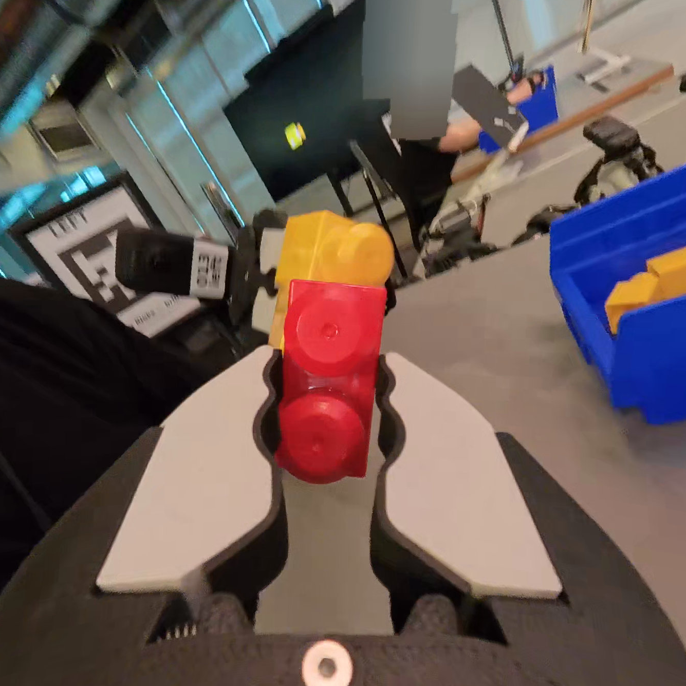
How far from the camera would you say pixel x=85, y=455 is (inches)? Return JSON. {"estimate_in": 13.4}
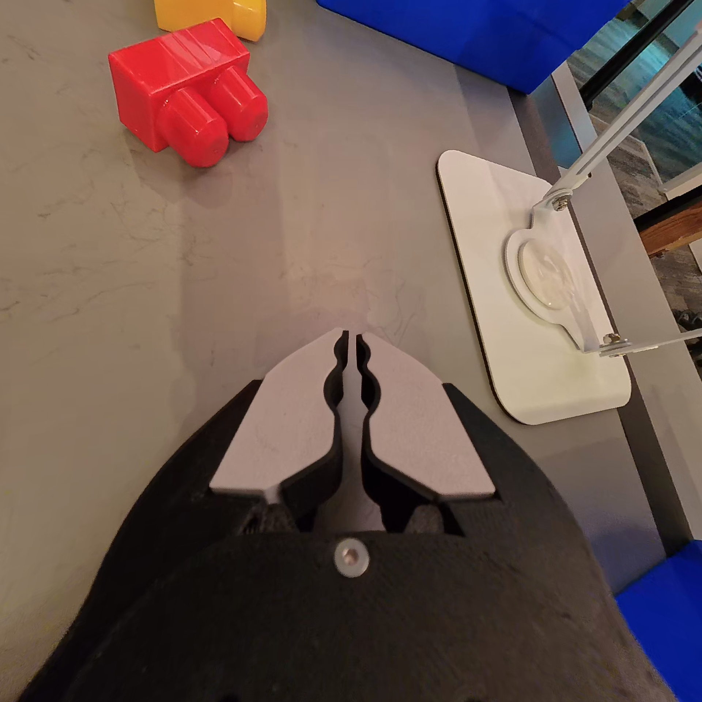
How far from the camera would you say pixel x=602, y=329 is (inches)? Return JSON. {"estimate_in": 10.4}
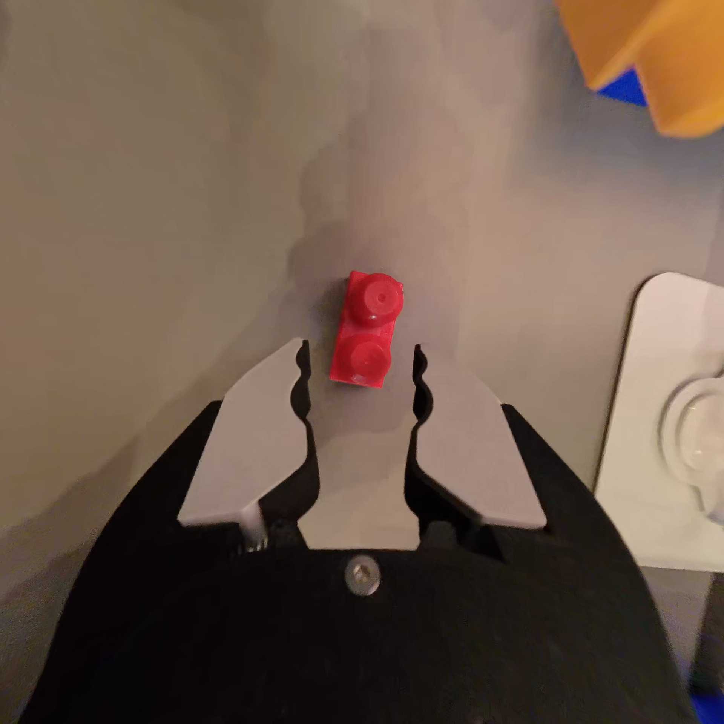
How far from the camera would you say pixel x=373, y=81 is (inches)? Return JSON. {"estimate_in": 7.3}
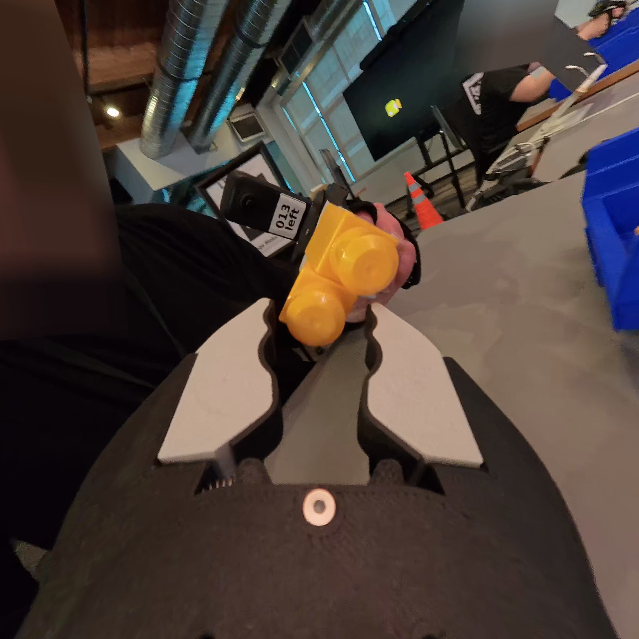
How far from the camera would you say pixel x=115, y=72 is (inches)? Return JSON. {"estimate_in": 116.2}
